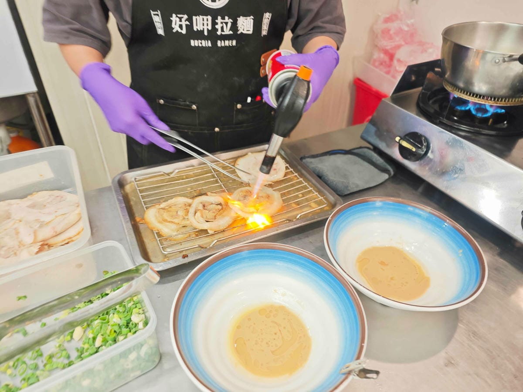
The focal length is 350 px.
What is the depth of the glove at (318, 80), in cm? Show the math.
Opposite edges: (264, 100), (336, 49)
True size ≈ 15.7 cm
Size in pixels = √((336 - 264)² + (100 - 49)²) = 88 px
Depth = focal length × true size / size in pixels = 350 × 15.7 / 88 = 62.4 cm
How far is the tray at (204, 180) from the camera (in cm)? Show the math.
Opposite edges: (132, 256), (334, 192)
True size ≈ 38.2 cm
Size in pixels = √((334 - 132)² + (256 - 192)²) = 212 px
Depth = focal length × true size / size in pixels = 350 × 38.2 / 212 = 63.1 cm
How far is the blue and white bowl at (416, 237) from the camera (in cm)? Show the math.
Opposite edges: (323, 234), (487, 275)
True size ≈ 25.6 cm
Size in pixels = √((487 - 323)² + (275 - 234)²) = 169 px
Depth = focal length × true size / size in pixels = 350 × 25.6 / 169 = 53.0 cm
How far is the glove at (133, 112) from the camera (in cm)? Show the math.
Opposite edges: (95, 62), (172, 152)
True size ≈ 22.7 cm
Size in pixels = √((172 - 95)² + (152 - 62)²) = 118 px
Depth = focal length × true size / size in pixels = 350 × 22.7 / 118 = 67.3 cm
